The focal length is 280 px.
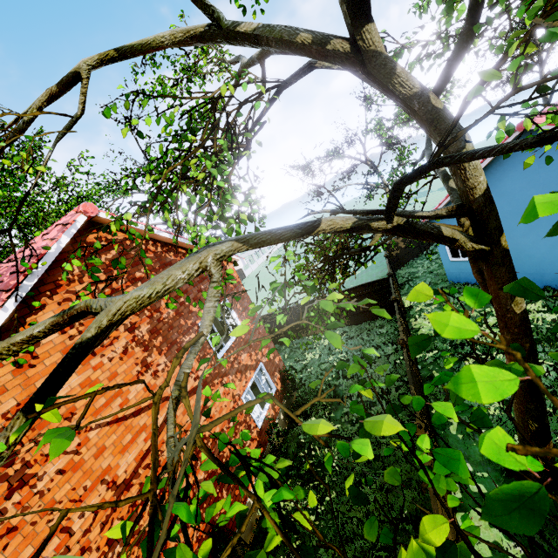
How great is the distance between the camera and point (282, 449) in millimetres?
10430

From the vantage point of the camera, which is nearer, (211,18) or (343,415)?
(211,18)

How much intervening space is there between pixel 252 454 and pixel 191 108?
422cm

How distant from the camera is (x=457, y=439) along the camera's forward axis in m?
8.08

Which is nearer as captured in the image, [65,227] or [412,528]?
[65,227]

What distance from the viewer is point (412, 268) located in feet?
66.9

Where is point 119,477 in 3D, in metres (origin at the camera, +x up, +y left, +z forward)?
(-3.97, 3.20, 5.58)

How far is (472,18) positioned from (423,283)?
4.63 m

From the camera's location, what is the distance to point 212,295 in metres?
2.54

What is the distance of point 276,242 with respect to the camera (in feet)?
10.1

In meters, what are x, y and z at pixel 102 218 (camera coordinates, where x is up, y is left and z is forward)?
(1.48, 4.32, 6.83)

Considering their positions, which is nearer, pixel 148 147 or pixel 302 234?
pixel 302 234

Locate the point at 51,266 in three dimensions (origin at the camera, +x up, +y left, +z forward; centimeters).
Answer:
(26, 468, 573)

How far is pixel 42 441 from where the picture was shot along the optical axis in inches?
40.5

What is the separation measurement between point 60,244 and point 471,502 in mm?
10915

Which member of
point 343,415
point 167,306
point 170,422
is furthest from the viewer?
point 343,415

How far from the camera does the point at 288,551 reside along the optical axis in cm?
662

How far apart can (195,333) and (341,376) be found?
24.2 feet

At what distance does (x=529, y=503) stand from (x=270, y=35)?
527 centimetres

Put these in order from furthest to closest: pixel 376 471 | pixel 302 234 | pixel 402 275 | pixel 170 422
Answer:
pixel 402 275
pixel 376 471
pixel 302 234
pixel 170 422

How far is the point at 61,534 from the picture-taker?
4590 millimetres

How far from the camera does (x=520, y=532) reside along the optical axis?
526mm

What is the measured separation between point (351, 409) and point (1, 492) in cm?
587
